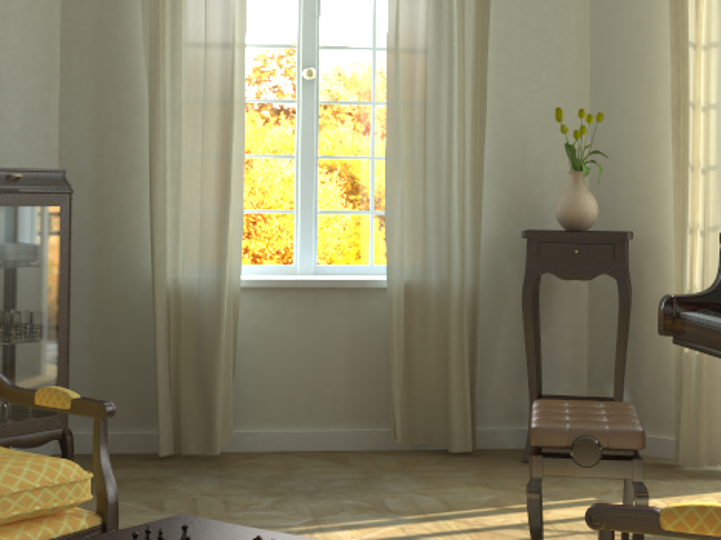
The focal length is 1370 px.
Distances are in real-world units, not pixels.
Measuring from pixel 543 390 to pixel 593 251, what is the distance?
2.91 ft

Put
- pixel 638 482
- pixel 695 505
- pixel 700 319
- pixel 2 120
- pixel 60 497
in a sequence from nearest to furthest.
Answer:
pixel 695 505 → pixel 60 497 → pixel 638 482 → pixel 700 319 → pixel 2 120

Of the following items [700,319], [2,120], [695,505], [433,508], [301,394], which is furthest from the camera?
[301,394]

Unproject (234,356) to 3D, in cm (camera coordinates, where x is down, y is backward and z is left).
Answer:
(42, -671, 61)

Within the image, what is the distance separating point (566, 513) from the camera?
5.65m

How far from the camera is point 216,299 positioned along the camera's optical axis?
656 cm

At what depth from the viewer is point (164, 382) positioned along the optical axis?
660 centimetres

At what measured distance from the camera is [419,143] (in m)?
6.77

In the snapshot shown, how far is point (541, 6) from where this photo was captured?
22.8 ft

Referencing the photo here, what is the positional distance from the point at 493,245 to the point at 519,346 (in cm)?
54

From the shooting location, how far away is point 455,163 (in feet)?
22.1

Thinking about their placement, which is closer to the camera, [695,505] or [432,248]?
[695,505]

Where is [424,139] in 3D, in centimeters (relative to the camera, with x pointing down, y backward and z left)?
(-65, -674, -32)

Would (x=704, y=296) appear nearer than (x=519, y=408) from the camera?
Yes

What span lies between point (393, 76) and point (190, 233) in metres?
1.26

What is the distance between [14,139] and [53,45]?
52 centimetres

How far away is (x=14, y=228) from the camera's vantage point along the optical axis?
5.84 meters

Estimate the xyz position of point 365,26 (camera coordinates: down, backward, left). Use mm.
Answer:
(-1289, -7162, -29)

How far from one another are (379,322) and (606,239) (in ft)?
4.02

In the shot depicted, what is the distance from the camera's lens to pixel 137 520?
5.44 meters

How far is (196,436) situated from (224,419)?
15 centimetres

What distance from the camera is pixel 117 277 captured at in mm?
6766

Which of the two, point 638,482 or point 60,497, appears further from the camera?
point 638,482
